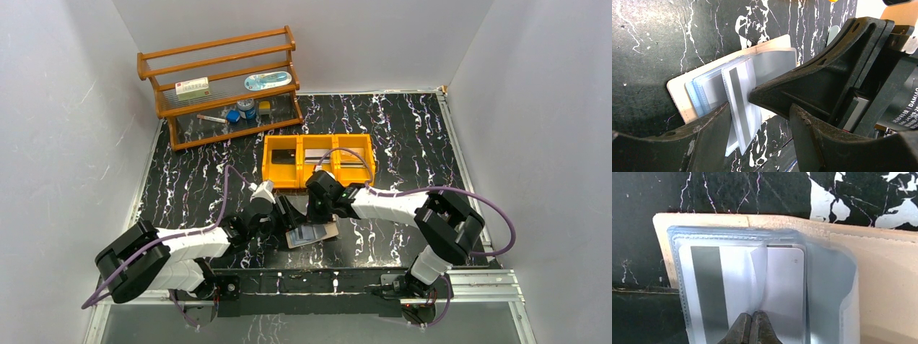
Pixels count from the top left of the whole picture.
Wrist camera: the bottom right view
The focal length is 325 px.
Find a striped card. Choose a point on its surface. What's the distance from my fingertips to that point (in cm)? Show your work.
Where the fingertips would meet: pixel (751, 319), depth ≈ 14.9 cm
Striped card: pixel (705, 294), depth ≈ 15.0 cm
Forward = object depth - fingertip depth = 15.0 - 14.9 = 0.1 cm
Right of the fingertips ≈ -2.1 cm
Down from the fingertips ≈ -1.1 cm
Total distance = √(forward² + right² + down²) = √(0.1² + (-2.1)² + (-1.1)²) = 2.4 cm
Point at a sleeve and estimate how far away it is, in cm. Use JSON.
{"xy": [828, 315], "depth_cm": 14.1}
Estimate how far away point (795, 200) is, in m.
0.14
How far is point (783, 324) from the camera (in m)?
0.15
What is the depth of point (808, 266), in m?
0.14
